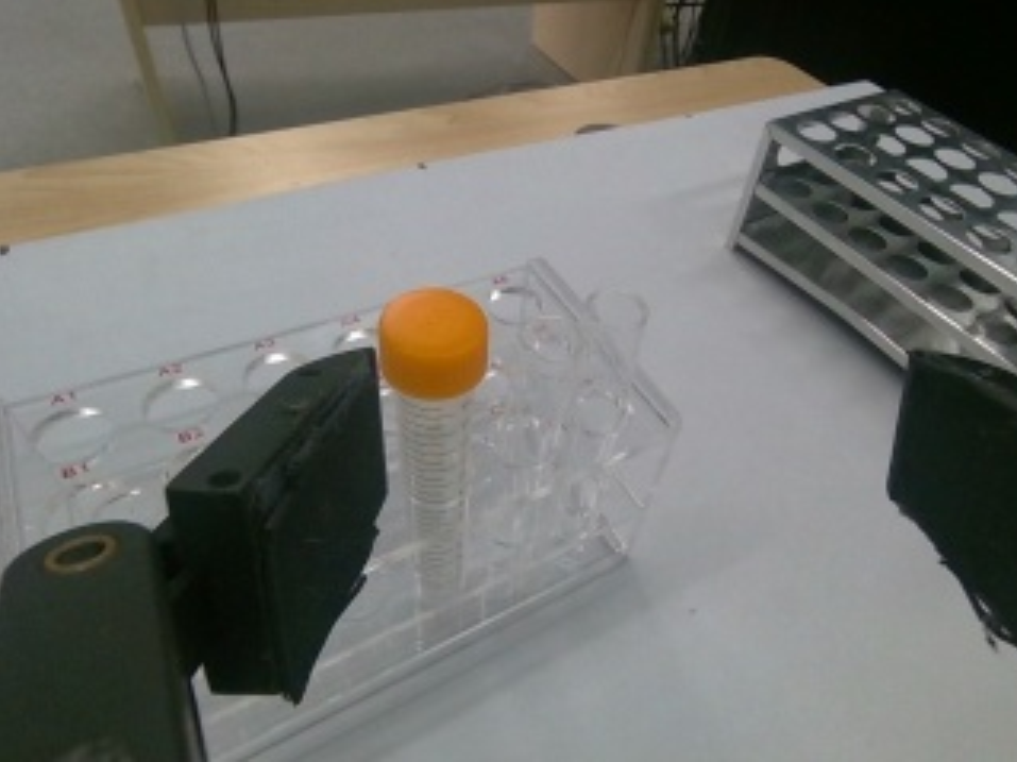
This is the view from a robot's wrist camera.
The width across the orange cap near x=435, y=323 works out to 1.9 cm.
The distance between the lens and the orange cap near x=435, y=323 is 13.0 cm.
